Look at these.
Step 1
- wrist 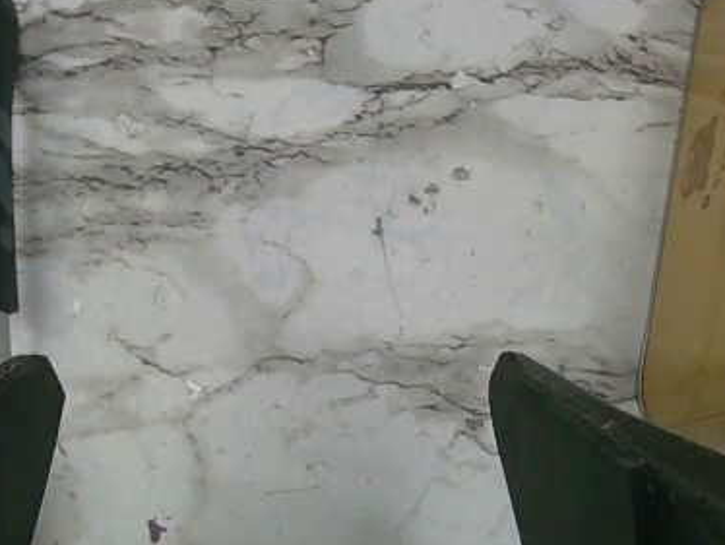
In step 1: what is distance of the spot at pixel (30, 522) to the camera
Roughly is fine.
5 in.
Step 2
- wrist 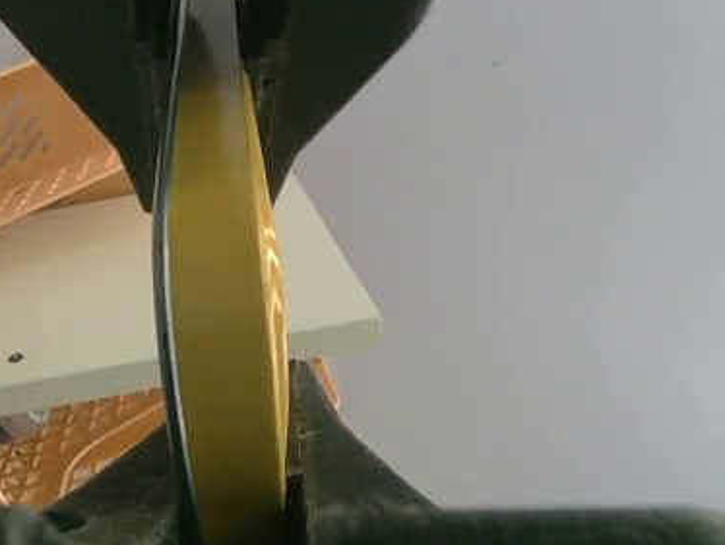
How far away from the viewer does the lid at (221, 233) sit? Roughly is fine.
3 in.
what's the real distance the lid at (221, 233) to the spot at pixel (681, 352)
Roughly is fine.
30 in.
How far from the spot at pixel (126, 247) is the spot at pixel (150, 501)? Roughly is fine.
18 in.
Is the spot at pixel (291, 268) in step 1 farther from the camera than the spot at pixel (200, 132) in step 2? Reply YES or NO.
YES.
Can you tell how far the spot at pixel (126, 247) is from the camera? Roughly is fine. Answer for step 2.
20 in.
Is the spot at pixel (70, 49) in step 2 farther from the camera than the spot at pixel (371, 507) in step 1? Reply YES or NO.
NO.
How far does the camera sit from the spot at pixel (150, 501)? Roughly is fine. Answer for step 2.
3 in.
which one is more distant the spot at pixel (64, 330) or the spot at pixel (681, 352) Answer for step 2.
The spot at pixel (681, 352).
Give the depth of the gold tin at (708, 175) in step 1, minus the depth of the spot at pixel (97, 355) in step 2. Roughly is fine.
-6 in.
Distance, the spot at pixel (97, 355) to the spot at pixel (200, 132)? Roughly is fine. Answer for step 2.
13 in.
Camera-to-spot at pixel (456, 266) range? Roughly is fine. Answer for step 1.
10 in.
